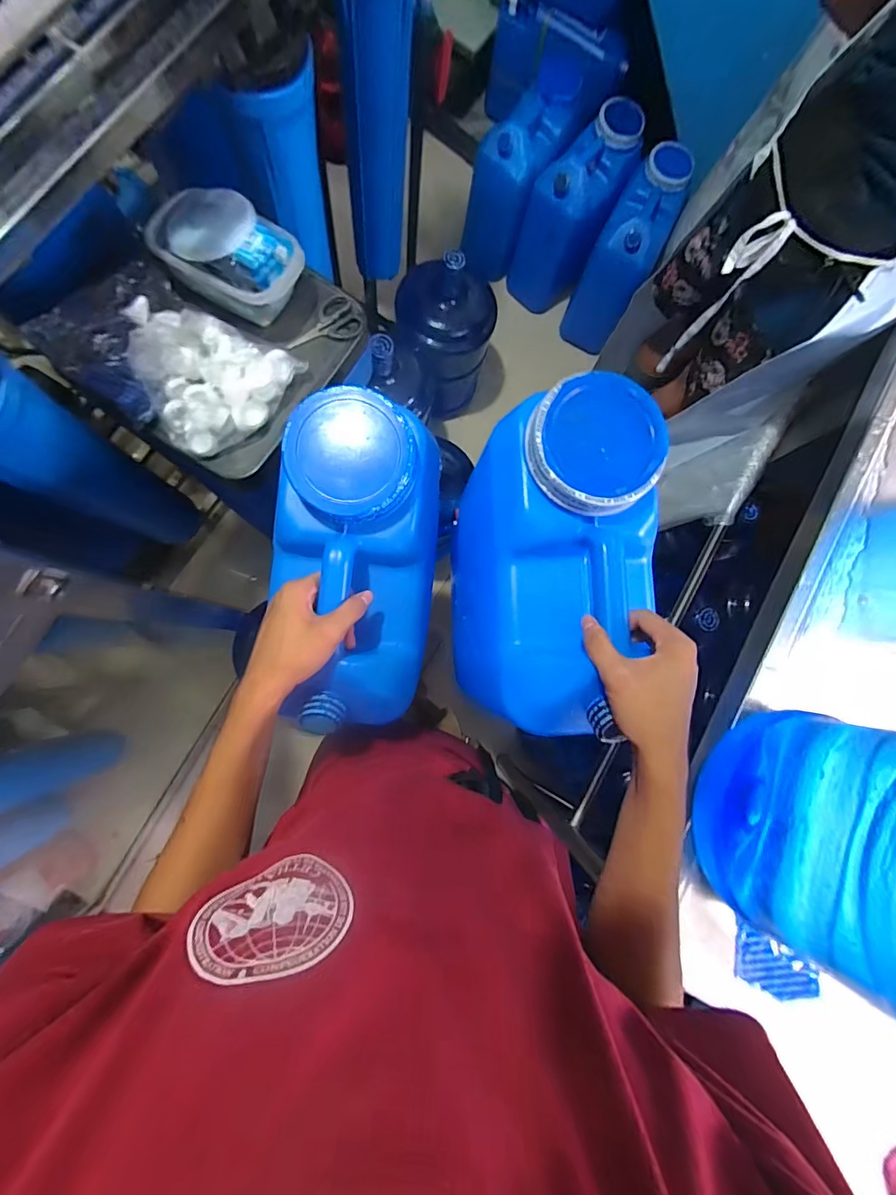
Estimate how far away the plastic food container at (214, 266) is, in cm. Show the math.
Edges: (166, 202), (289, 301)
Actual span ~ 20.3 cm
Apparent span = sqrt((289 - 166)**2 + (301 - 202)**2) = 158 px
Focal length ~ 460 px
Depth = focal length * actual span / apparent span = 460 * 20.3 / 158 = 59.1 cm
